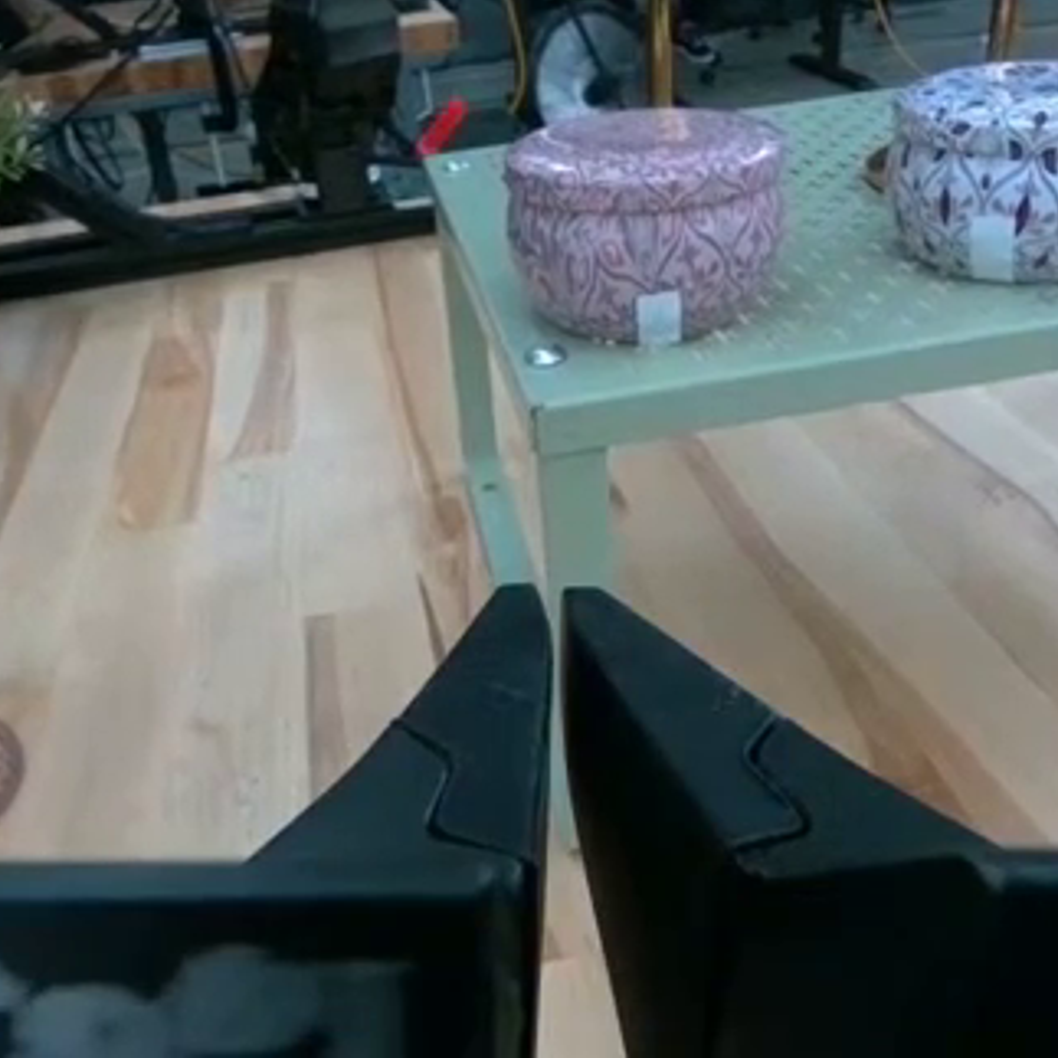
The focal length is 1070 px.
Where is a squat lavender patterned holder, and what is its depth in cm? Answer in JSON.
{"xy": [646, 188], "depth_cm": 21.5}
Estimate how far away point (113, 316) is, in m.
0.67
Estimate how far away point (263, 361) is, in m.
0.58
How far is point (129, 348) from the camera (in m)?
0.62
